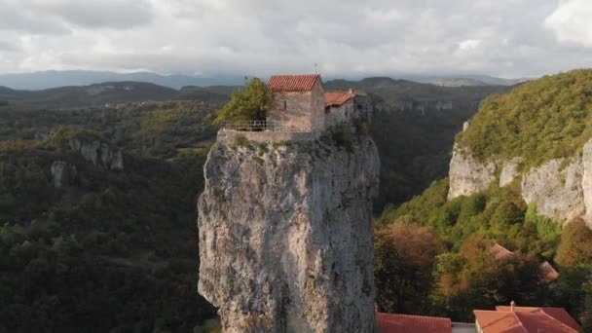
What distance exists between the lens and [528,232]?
142 feet

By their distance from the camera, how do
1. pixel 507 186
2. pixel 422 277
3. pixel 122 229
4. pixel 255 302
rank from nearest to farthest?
pixel 255 302, pixel 422 277, pixel 507 186, pixel 122 229

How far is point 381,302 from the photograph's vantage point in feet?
116

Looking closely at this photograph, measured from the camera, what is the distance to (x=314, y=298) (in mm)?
18578

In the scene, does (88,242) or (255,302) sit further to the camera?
(88,242)

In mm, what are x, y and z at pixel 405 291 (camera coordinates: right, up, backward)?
(7638, -8724, -36188)

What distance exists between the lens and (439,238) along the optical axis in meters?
49.3

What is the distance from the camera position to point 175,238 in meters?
68.7

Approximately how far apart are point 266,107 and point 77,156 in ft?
194

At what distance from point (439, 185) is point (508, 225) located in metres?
22.7

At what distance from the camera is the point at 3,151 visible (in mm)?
64562

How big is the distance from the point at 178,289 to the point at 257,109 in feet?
140

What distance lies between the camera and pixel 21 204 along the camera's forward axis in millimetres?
60000

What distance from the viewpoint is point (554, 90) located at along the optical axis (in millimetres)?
57438

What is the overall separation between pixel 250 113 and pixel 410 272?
2184cm

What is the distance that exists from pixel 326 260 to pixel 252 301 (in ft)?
10.3

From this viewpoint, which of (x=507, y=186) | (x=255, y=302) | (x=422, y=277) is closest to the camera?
(x=255, y=302)

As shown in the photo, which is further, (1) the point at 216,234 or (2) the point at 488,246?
(2) the point at 488,246

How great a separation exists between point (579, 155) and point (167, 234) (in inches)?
1933

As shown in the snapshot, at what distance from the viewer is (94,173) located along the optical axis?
70.8m

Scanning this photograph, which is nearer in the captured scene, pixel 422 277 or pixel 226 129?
pixel 226 129

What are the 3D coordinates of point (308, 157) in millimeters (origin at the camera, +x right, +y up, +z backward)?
(425, 323, -18109)

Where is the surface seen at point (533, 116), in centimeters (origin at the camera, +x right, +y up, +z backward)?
(2541, 537, -5562)
